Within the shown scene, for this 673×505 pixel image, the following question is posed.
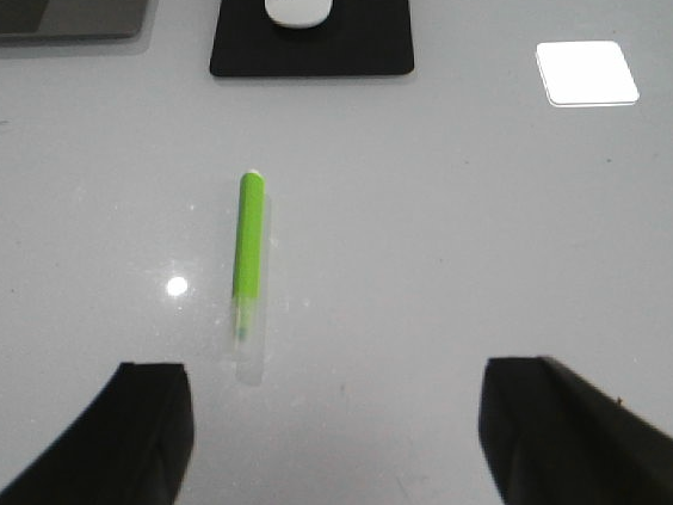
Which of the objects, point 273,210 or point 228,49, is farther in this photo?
point 228,49

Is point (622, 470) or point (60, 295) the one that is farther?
point (60, 295)

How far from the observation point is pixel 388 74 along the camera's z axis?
465 millimetres

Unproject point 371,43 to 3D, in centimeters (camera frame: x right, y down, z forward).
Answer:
(2.9, -17.2, 48.5)

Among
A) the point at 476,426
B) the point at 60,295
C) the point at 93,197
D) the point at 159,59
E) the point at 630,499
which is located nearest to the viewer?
the point at 630,499

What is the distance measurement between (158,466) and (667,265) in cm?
36.4

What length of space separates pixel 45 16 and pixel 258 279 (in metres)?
0.327

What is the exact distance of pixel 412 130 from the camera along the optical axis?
434 millimetres

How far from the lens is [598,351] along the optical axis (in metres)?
0.339

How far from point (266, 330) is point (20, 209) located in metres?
0.197

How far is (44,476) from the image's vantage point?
0.078m

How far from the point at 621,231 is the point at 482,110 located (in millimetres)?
133

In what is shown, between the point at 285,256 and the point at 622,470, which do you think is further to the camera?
the point at 285,256

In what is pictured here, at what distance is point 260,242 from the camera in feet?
1.255

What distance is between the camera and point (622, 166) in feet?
1.355

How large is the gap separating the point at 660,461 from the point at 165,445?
0.070m

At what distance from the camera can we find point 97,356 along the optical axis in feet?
1.121

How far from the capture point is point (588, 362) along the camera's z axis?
336 millimetres

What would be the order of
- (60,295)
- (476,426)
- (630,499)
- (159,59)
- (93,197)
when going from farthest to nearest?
(159,59) → (93,197) → (60,295) → (476,426) → (630,499)

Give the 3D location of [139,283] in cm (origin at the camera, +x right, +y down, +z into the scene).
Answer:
(-12.4, 1.9, 36.8)

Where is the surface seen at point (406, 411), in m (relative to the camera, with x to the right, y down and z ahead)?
(0.038, 0.086, 0.322)

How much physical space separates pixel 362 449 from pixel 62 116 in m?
0.334

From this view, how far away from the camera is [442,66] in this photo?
47.1 cm
